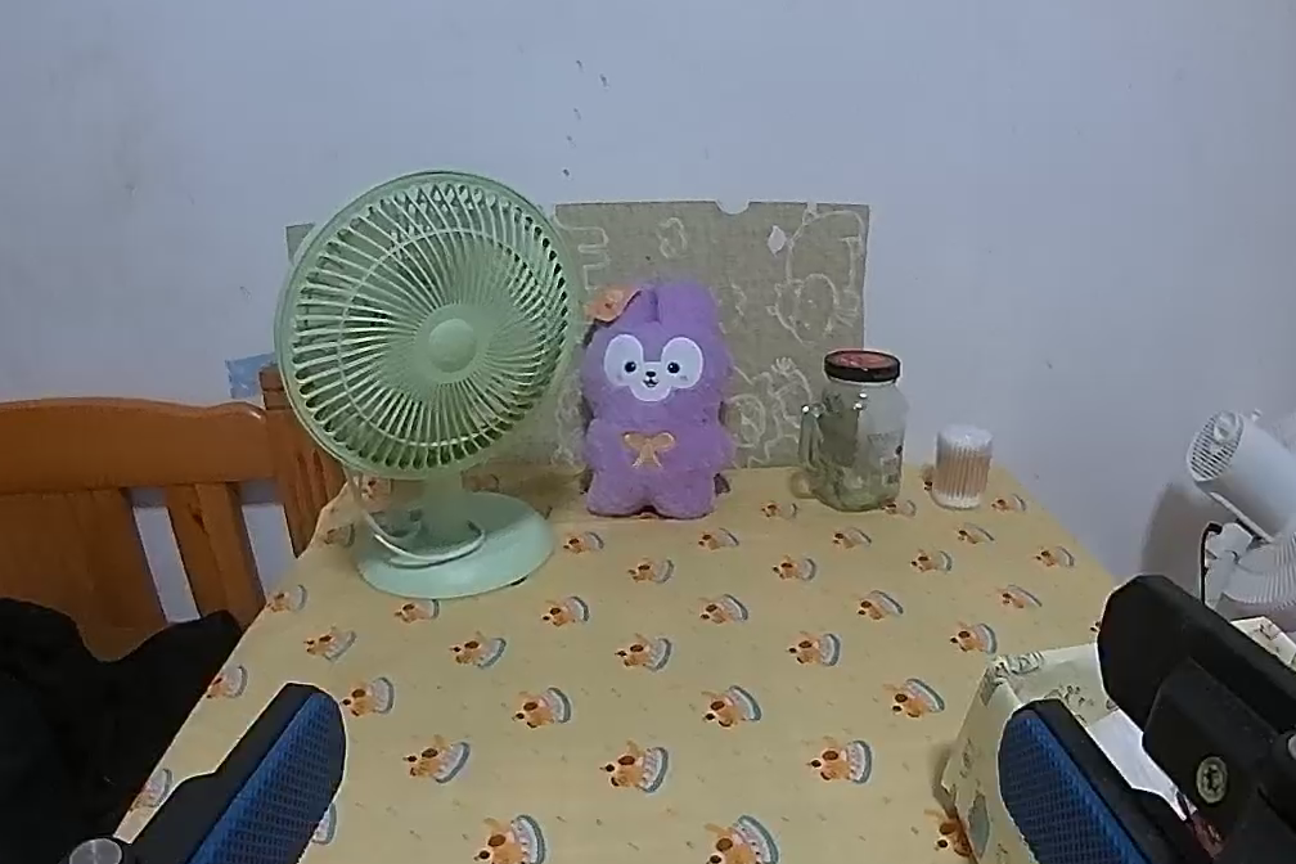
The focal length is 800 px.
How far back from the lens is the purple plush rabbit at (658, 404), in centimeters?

70.8

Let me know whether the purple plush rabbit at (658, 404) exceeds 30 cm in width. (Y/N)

N

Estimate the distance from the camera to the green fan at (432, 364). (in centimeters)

49.5

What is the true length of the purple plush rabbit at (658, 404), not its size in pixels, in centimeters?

22.2

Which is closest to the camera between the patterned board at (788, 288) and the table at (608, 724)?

table

